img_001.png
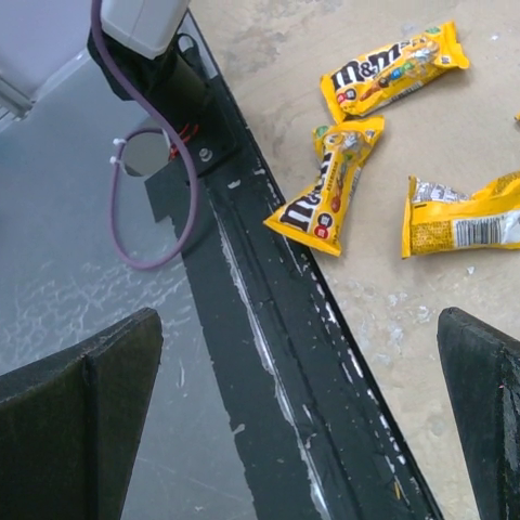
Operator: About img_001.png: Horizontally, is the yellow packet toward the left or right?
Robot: right
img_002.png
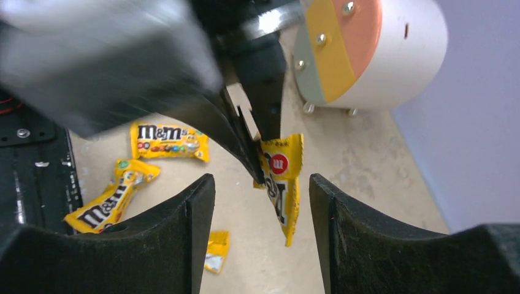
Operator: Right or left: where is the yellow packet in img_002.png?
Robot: left
